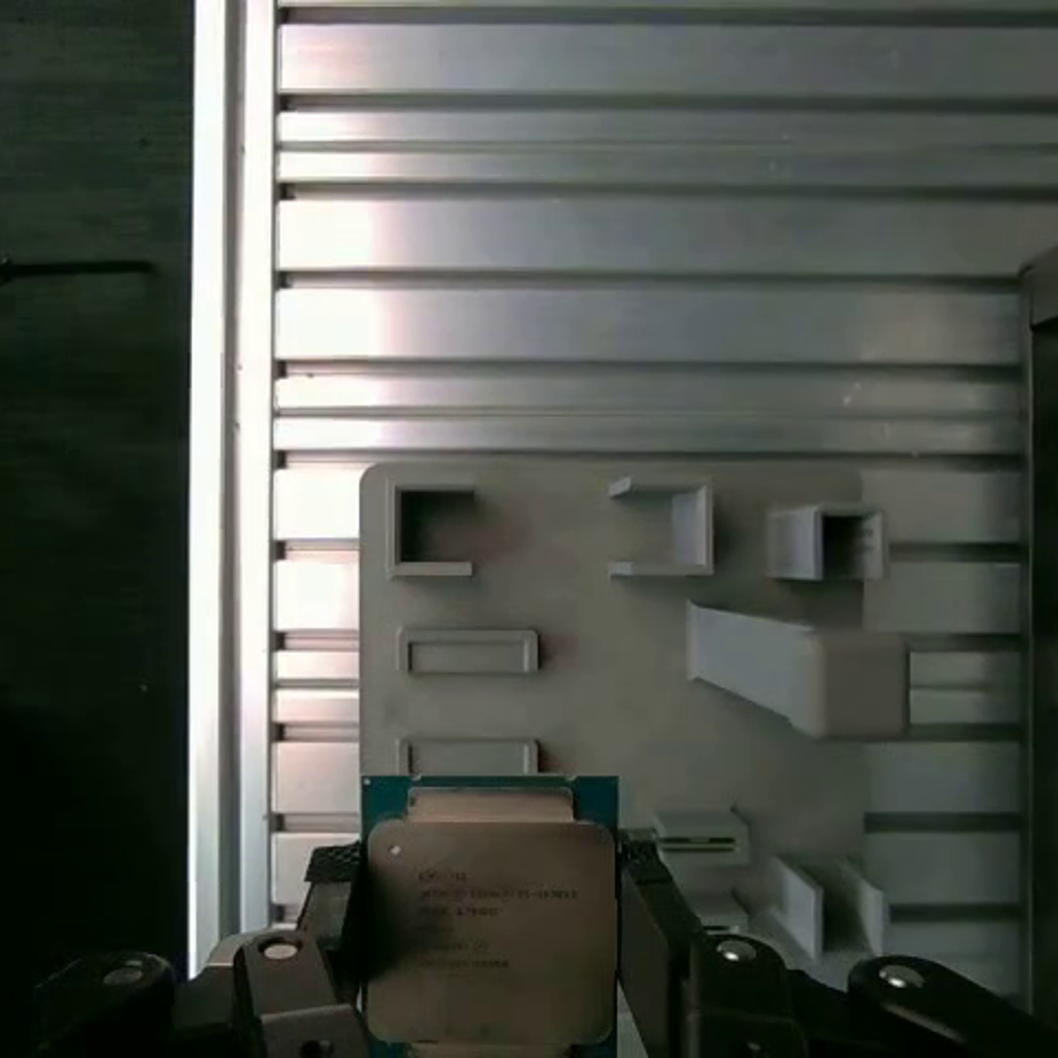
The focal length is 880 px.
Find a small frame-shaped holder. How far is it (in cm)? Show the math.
Location: (818, 541)
Endpoints: (768, 542), (884, 542)
Size in pixels = 884 - 768 = 116 px
Physical size ≈ 4.5 cm
Distance = focal length × physical size / size in pixels = 880 × 4.5 / 116 = 34.1 cm
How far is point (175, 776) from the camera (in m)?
1.213
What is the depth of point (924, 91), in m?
0.387
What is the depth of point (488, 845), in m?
0.149
